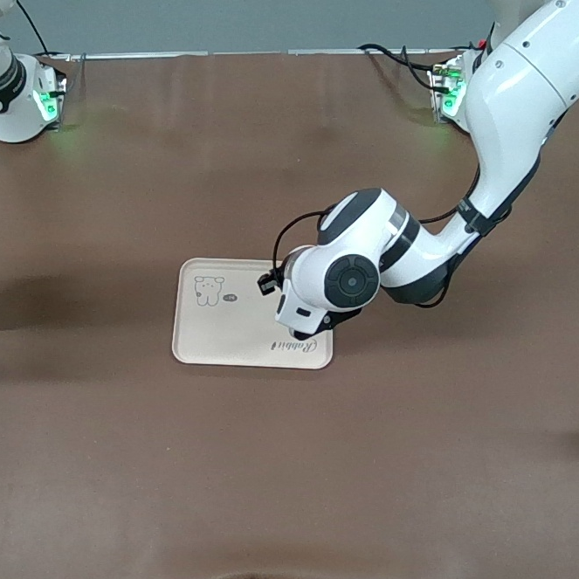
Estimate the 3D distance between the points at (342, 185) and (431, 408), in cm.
49.9
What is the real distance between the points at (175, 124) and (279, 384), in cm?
62.9
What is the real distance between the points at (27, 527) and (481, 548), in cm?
77.8
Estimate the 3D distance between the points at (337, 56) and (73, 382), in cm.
94.7
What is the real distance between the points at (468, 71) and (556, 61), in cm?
64.0
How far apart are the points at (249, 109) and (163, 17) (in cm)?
147.5
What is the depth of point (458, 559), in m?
0.971
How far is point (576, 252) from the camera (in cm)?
116.1
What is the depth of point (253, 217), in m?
1.211
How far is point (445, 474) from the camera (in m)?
1.016
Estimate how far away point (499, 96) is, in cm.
64.2
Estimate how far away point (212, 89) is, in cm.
131.2
